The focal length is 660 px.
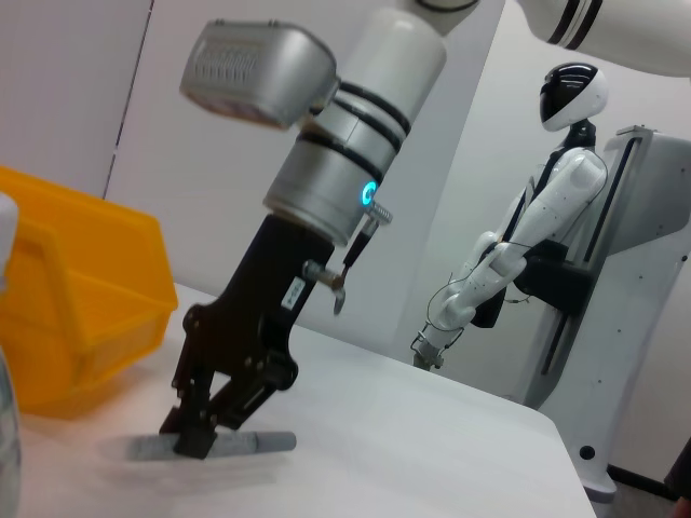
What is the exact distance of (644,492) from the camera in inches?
105.00

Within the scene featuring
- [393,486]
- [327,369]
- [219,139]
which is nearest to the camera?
[393,486]

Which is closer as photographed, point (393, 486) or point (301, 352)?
point (393, 486)

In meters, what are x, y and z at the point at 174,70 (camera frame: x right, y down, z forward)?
(-0.197, -0.231, 0.797)

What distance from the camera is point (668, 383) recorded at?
8.463 feet

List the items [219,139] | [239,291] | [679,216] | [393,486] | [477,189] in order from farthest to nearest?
[477,189] → [679,216] → [219,139] → [393,486] → [239,291]

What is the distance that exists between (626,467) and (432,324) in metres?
1.31

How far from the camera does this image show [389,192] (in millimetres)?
772

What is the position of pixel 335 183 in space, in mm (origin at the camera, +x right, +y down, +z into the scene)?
(-2, -46, 384)

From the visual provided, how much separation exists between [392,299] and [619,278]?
4.191 feet

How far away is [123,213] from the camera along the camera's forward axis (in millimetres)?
505

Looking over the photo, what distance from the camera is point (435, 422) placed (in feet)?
2.02

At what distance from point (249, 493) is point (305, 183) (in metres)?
0.19

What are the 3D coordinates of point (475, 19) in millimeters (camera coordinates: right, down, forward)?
(151, -267, 730)

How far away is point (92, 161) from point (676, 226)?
1.58 metres

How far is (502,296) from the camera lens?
1.93m

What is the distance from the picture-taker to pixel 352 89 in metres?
0.39

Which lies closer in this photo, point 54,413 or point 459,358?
point 54,413

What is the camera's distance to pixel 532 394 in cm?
194.7

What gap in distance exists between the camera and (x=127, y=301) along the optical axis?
511 millimetres

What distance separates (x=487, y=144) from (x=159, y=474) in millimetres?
2255

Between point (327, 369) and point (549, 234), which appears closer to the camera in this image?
point (327, 369)

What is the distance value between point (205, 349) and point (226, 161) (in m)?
0.46
